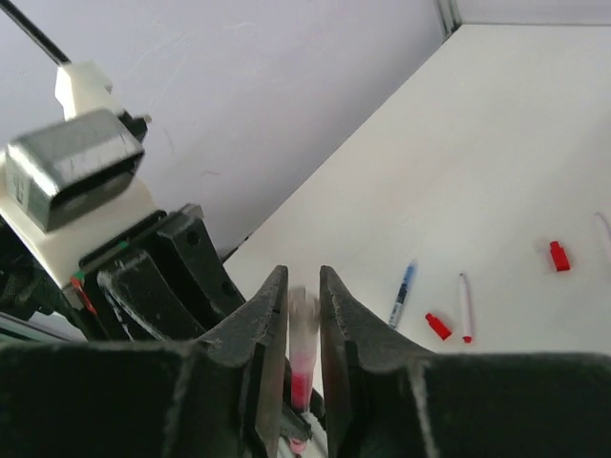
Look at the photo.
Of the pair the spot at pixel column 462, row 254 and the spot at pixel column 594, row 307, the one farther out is the spot at pixel column 462, row 254.
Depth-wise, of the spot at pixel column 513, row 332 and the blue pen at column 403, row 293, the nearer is the spot at pixel column 513, row 332.
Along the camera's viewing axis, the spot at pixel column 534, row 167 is forty-nine centimetres out.
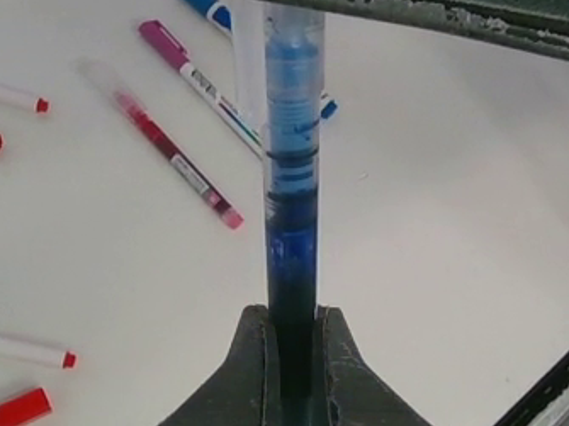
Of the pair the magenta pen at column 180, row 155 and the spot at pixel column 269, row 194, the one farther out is the magenta pen at column 180, row 155.
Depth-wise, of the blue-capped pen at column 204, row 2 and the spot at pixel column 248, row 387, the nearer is the spot at pixel column 248, row 387.
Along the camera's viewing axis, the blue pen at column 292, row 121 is eleven centimetres out.
